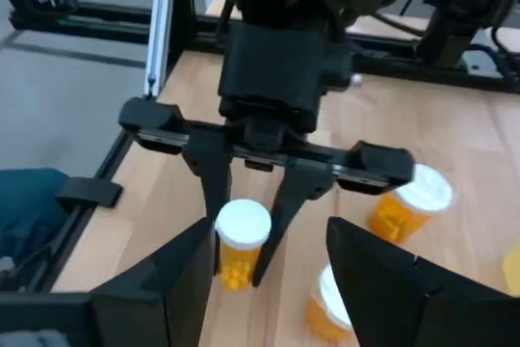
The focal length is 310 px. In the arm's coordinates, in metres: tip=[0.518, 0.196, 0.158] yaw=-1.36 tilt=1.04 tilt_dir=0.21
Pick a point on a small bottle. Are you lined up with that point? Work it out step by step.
Small bottle: at (244, 218)
Spot straight below the gripper: (256, 335)
Offset right in the picture ≈ -0.009 m
Offset up in the picture ≈ 0.025 m
Picture right, in the arm's axes = (cos(yaw), sin(yaw)) = (cos(-1.36), sin(-1.36)) = (0.209, -0.978)
Picture up, in the arm's axes = (-sin(yaw), cos(yaw)) = (0.978, 0.209)
Move = offset right × picture right + offset up × picture up = -0.009 × (0.209, -0.978) + 0.025 × (0.978, 0.209) = (0.023, 0.014) m
Target = tip + move = (0.518, 0.196) + (0.023, 0.014) = (0.541, 0.210) m
Distance to move = √(0.023² + 0.014²) = 0.027 m
Lined up (within 0.02 m)? 0.027 ≥ 0.02, so no
